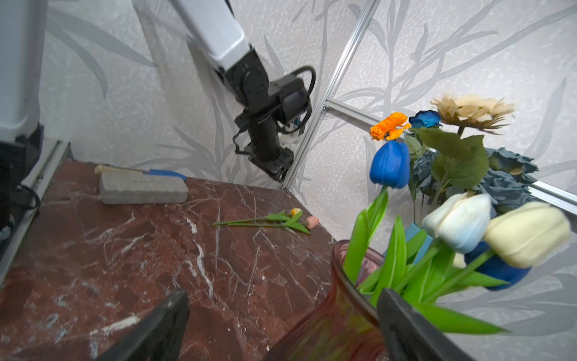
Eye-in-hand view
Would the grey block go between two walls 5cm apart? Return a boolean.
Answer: false
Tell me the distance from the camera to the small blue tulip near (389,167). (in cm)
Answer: roughly 18.7cm
